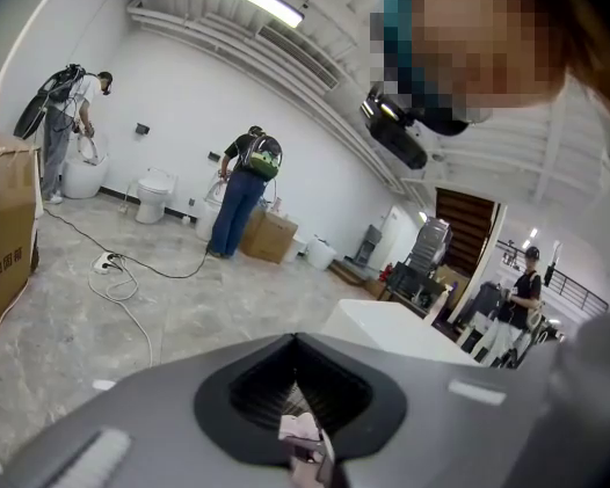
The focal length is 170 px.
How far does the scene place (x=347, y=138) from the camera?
2943 mm

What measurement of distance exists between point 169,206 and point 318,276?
2552 mm

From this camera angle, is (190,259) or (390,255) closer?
(190,259)

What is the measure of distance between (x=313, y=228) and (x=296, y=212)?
21.73 inches

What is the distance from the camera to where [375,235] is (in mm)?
4398

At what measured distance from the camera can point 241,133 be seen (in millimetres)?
2248

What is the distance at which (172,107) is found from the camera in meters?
1.609

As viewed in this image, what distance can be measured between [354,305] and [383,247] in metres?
4.920

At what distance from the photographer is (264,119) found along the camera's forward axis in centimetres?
233.3

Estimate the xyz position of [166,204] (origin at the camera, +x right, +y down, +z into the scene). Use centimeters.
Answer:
(-198.8, -59.4, 204.5)

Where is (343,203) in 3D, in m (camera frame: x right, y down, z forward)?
(0.846, -0.883, 3.705)

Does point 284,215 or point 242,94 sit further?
point 284,215

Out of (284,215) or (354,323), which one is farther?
(284,215)

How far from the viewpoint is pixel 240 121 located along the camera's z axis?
216.9 cm

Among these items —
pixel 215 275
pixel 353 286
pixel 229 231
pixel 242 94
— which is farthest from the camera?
pixel 353 286

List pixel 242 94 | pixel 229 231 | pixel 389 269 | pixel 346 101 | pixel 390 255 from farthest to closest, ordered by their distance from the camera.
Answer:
pixel 390 255 > pixel 389 269 > pixel 346 101 > pixel 242 94 > pixel 229 231

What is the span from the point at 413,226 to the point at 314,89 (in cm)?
528.8

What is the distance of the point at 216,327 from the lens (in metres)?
0.854

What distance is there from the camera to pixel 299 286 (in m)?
2.045

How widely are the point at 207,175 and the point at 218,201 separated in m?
0.471

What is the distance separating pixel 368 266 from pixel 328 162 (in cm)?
311.4

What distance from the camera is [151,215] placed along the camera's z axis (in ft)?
5.023

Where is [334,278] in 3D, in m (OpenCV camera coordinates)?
(0.559, 0.650, 3.201)
